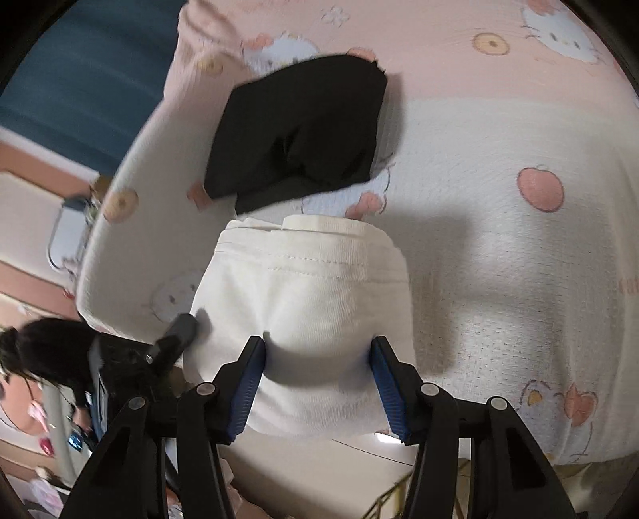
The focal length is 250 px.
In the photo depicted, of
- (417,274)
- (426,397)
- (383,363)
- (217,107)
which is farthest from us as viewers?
(217,107)

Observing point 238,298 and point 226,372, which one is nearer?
point 226,372

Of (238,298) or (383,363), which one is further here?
(238,298)

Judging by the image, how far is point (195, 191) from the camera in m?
0.32

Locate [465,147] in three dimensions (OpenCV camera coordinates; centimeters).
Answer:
(14.1, -12.1, 18.6)

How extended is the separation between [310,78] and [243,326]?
0.800ft

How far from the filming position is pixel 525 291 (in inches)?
5.63

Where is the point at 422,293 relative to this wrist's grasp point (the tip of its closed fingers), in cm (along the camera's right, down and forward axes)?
(8.5, -1.8, 6.5)

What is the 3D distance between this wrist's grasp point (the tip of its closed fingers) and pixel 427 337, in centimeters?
10.4

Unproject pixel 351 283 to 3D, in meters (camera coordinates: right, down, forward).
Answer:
(0.014, 0.005, 0.112)

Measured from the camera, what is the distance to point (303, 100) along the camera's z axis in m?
0.20

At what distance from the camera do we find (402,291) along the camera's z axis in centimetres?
13.4

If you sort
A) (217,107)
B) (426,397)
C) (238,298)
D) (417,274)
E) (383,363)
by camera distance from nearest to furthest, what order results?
(426,397)
(383,363)
(238,298)
(417,274)
(217,107)

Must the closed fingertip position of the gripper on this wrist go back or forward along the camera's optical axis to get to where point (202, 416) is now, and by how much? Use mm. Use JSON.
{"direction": "back", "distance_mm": 72}

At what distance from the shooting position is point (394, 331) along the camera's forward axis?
0.410ft

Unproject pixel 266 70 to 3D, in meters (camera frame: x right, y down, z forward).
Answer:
(-0.096, -0.368, 0.330)

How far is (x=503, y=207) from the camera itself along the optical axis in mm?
160

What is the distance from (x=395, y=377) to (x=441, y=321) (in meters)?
0.12

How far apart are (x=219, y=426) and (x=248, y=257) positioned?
0.09 m

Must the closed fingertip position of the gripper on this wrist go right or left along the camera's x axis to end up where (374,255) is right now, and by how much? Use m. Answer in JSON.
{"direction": "right", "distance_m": 0.026}

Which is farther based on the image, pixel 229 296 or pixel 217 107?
pixel 217 107

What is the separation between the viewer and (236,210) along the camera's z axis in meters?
0.37

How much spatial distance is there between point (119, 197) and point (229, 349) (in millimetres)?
281

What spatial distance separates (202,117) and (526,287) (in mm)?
446

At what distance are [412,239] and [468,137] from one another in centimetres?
12.6

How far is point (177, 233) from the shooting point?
12.52 inches

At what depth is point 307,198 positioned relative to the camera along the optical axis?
0.964 feet
